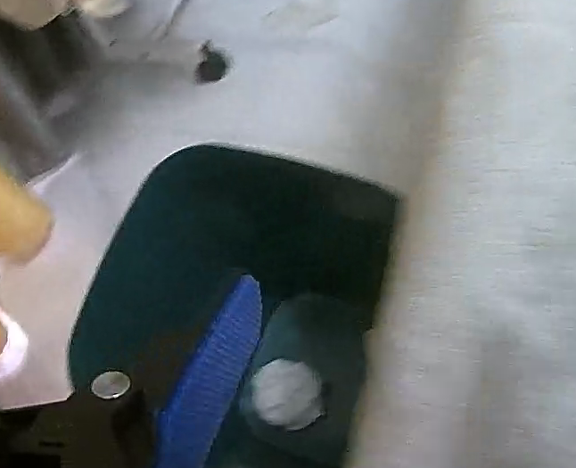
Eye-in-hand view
Question: dist the bin at (209, 202) to the point at (476, 150)? [centimetres] Reply in plain English.
Answer: Roughly 29.5 centimeters.

Question: Distance between the point at (540, 324) and the point at (300, 226) please
[centimetres] Reply in plain English.
Answer: Close to 33.4 centimeters.

Question: What depth does the camera see the point at (476, 150) at? [centimetres] Reply in plain English.
Answer: 19.1 centimeters.

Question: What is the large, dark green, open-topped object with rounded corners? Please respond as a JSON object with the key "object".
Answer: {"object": "bin"}

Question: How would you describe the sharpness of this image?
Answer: The image is noticeably blurred and lacks fine detail.

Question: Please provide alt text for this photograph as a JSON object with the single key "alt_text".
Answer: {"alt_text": "A view down into a dark green bin containing a crumpled white object, with a blue gripper finger in the foreground and a pale fabric surface to the right."}

Question: Which of the two, the point at (529, 346) or the point at (86, 182), is further from the camera? Reply in plain English.
Answer: It would be the point at (86, 182).

